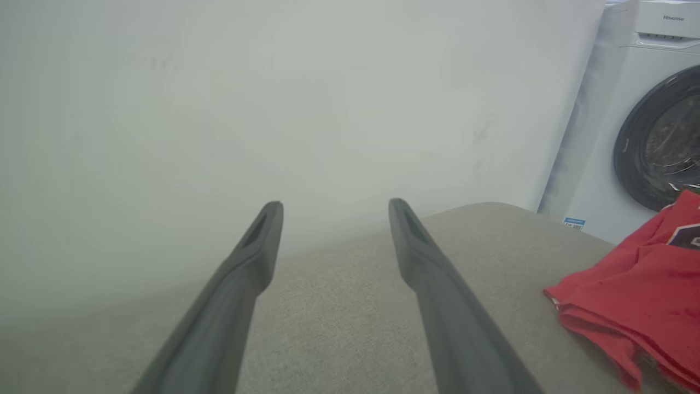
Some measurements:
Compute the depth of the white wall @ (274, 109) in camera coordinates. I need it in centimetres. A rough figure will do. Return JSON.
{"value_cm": 45}

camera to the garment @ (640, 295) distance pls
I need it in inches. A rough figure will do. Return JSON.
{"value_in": 9}

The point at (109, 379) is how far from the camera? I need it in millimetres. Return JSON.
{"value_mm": 208}

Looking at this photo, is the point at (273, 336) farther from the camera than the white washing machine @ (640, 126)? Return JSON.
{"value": false}

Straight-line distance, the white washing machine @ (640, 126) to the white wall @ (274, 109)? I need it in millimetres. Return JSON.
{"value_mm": 1063}

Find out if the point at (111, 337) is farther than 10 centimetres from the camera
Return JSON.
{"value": true}

